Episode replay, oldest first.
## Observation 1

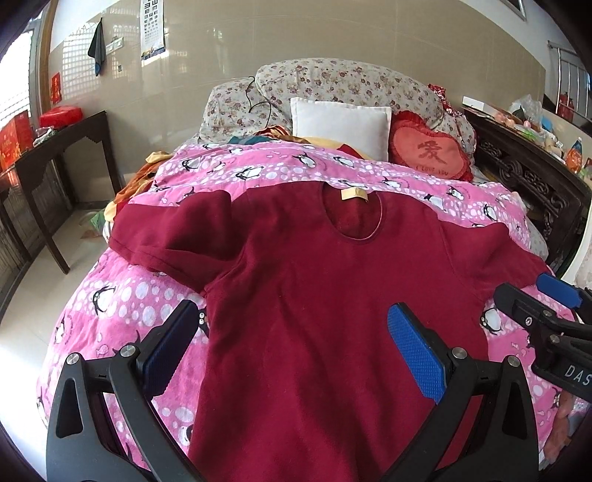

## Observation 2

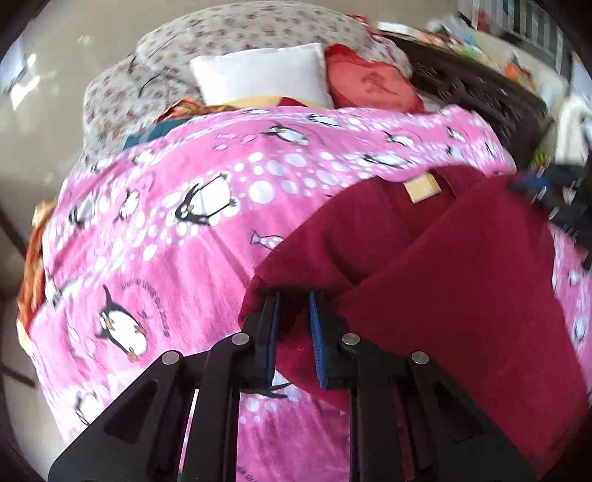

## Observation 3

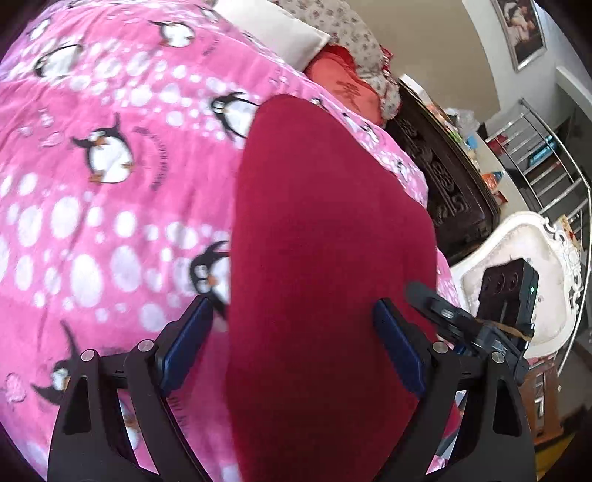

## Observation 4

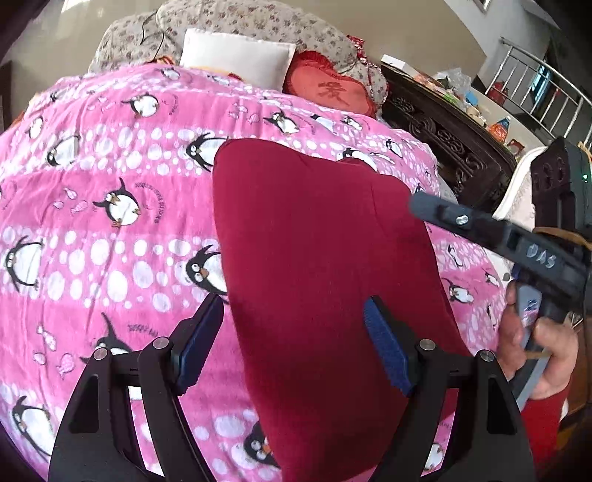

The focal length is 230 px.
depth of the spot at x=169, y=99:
208 millimetres.
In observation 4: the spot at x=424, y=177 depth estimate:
508 millimetres.
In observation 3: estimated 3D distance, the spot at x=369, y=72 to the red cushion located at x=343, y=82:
240 millimetres.
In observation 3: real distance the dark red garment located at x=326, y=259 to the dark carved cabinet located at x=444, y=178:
1121 millimetres.
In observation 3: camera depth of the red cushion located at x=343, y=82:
689 millimetres.
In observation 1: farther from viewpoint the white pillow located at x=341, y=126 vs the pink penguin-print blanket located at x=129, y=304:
The white pillow.
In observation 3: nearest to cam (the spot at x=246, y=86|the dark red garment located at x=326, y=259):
The dark red garment located at x=326, y=259.
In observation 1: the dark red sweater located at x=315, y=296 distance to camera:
268 millimetres.
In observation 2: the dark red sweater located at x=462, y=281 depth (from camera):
151 millimetres.
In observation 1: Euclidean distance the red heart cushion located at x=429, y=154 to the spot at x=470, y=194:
405 millimetres.
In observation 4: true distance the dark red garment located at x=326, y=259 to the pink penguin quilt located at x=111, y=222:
184 millimetres.
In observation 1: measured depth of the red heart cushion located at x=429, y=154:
757 millimetres.
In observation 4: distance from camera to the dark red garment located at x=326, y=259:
141 millimetres.
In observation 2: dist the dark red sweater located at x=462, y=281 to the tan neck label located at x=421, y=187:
90 millimetres.
